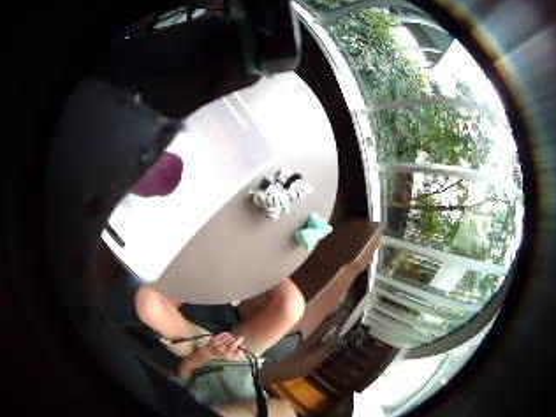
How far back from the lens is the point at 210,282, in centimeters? 36.6 centimeters
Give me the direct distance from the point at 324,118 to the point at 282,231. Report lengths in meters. 0.495 meters
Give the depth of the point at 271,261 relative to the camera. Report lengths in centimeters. 47.7 centimeters
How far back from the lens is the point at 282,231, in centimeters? 47.7 centimeters
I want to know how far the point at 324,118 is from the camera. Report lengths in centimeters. 46.7 centimeters
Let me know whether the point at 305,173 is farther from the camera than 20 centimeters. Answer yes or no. yes
